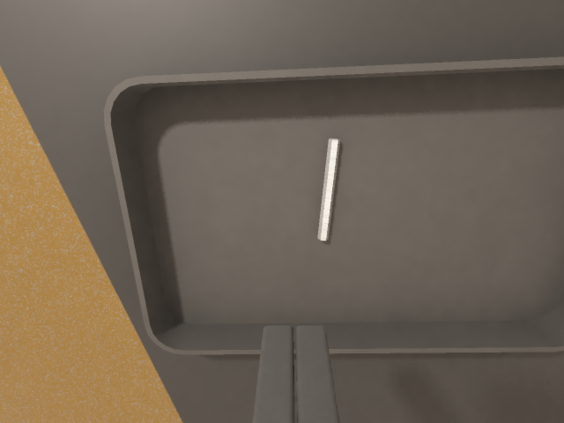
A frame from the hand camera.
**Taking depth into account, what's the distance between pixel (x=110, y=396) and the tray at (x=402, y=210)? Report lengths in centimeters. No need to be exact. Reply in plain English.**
The estimated distance from the tray at (x=402, y=210) to pixel (x=110, y=396) is 162 centimetres.

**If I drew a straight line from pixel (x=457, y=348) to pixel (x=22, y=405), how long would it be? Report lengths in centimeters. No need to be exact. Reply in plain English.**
The distance separating pixel (x=457, y=348) and pixel (x=22, y=405) is roughly 189 centimetres.

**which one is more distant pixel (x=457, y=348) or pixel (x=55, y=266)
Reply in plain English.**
Of pixel (x=457, y=348) and pixel (x=55, y=266), the one with the larger depth is pixel (x=55, y=266).

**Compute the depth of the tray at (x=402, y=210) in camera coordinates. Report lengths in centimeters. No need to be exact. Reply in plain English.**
The distance from the camera to the tray at (x=402, y=210) is 22 centimetres.

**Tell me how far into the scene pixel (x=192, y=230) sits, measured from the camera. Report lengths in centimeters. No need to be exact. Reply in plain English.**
The estimated depth of pixel (x=192, y=230) from the camera is 23 centimetres.

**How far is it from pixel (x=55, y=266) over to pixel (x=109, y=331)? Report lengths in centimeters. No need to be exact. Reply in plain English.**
As the crow flies, pixel (x=55, y=266) to pixel (x=109, y=331) is 32 centimetres.

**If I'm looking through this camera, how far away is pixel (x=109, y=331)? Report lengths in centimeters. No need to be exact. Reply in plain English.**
The z-distance from the camera to pixel (x=109, y=331) is 129 centimetres.

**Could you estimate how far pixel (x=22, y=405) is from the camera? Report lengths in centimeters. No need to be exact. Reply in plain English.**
The depth of pixel (x=22, y=405) is 143 centimetres.

